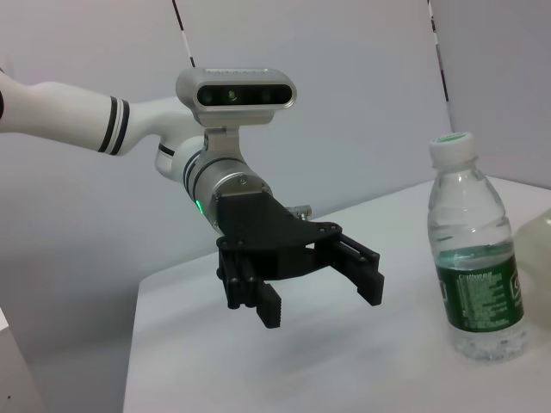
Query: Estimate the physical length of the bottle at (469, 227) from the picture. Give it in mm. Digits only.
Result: 180
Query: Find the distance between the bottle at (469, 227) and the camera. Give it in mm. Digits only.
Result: 388
